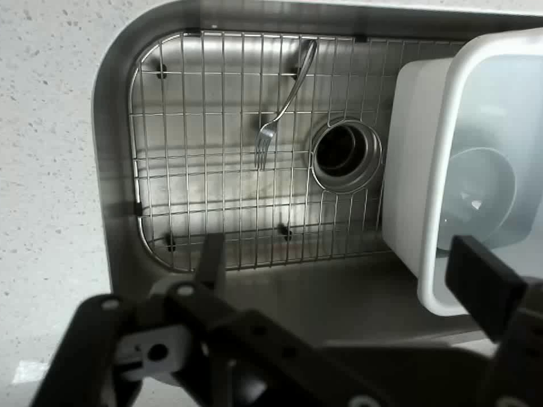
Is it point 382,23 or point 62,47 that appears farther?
point 382,23

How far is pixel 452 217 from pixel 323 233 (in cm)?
21.4

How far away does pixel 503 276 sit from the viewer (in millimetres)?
128

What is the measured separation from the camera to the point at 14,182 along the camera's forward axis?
13.18 inches

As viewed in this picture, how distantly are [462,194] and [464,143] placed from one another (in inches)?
3.51

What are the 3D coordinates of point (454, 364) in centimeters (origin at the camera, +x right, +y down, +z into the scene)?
(3.9, 3.5, 9.0)

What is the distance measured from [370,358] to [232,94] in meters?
0.54

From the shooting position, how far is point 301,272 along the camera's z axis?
2.341ft

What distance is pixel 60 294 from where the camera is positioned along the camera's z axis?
38.1cm

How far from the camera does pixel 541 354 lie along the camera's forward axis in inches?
3.34

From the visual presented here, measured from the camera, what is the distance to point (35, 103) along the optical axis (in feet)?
1.05

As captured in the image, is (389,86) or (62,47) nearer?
(62,47)

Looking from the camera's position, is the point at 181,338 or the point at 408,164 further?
the point at 408,164

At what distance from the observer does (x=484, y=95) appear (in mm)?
604

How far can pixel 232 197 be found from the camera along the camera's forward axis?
0.65 metres

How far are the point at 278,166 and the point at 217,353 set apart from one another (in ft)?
1.89

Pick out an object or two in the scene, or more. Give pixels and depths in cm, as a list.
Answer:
- loose fork (288, 105): 62.9 cm

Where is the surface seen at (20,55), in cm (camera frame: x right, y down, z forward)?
(-18.8, -11.1, 30.5)
